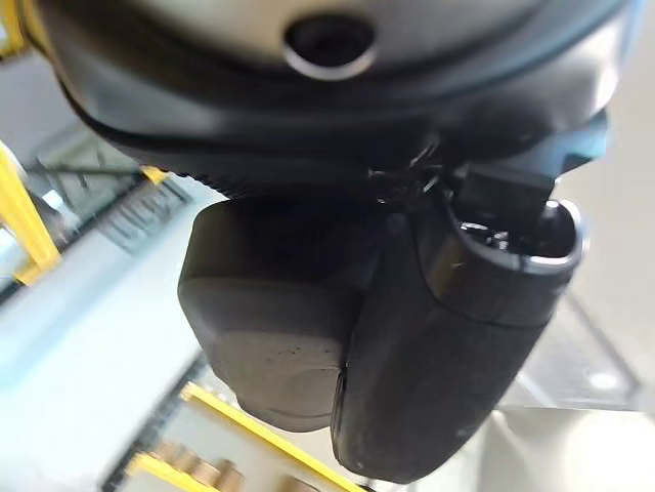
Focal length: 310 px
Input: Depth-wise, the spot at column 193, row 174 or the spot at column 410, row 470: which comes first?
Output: The spot at column 193, row 174
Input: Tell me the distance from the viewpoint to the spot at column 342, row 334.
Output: Approx. 101 mm
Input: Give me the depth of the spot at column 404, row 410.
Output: Approx. 95 mm
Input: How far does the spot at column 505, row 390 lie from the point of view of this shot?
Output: Approx. 89 mm
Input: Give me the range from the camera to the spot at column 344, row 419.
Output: Approx. 110 mm
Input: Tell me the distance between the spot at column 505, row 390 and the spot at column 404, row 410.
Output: Approx. 29 mm
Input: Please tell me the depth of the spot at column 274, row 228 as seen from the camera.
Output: Approx. 100 mm
